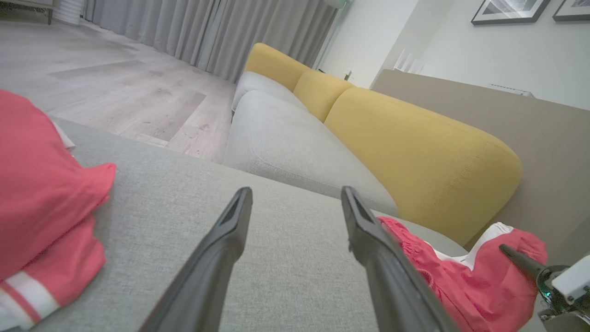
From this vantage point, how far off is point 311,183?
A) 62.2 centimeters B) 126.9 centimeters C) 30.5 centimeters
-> A
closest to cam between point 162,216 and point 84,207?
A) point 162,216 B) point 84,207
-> B
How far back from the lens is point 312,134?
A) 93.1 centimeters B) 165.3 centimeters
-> A
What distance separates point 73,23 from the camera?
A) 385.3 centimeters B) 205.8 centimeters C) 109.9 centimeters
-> B
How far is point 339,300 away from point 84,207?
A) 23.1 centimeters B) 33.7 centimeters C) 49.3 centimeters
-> A
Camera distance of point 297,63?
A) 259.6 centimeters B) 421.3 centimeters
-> A
